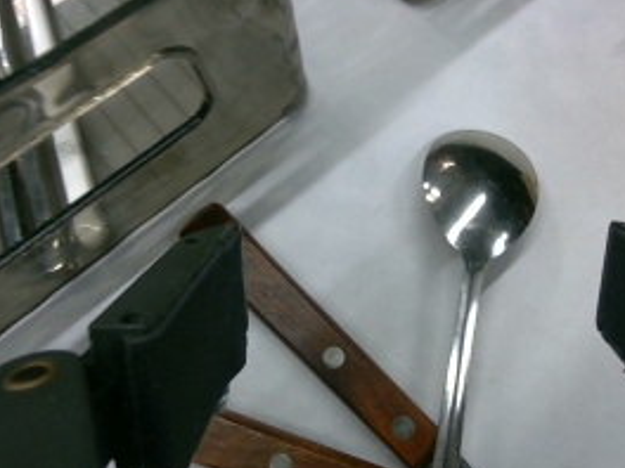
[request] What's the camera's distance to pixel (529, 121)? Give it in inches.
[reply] Approx. 6.6 inches
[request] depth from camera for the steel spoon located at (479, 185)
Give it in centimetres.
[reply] Approx. 15.8 centimetres
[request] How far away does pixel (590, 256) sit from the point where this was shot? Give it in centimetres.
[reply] Approx. 15.3 centimetres
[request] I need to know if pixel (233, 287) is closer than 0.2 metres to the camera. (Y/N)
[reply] Y
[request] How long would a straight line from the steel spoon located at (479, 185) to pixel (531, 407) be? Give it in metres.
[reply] Approx. 0.068 metres
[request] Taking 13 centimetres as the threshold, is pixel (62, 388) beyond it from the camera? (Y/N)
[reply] N
